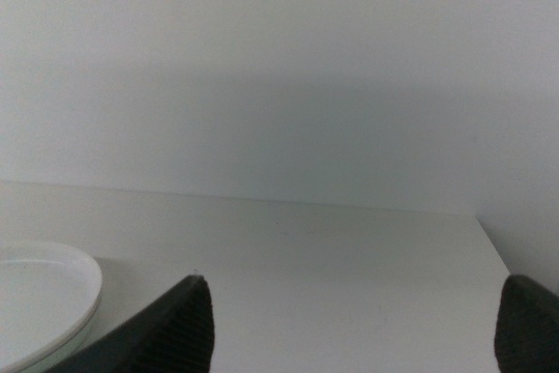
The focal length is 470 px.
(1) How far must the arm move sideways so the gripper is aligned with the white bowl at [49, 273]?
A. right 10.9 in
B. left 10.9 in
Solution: B. left 10.9 in
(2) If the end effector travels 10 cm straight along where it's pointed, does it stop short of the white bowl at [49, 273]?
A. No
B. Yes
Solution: B. Yes
